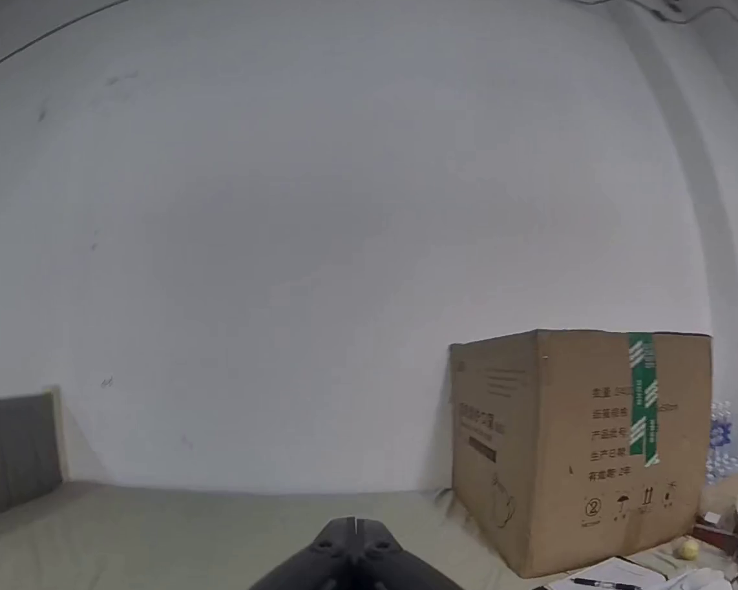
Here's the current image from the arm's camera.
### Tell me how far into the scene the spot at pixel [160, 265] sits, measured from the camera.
121.7 centimeters

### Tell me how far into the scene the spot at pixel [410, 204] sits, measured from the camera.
131.9 centimeters

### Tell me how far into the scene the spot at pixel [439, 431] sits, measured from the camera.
117.4 centimeters

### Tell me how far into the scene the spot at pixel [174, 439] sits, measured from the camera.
110.2 centimeters

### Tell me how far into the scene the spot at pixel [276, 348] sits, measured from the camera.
119.0 centimeters

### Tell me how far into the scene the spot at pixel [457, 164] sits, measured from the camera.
136.9 centimeters

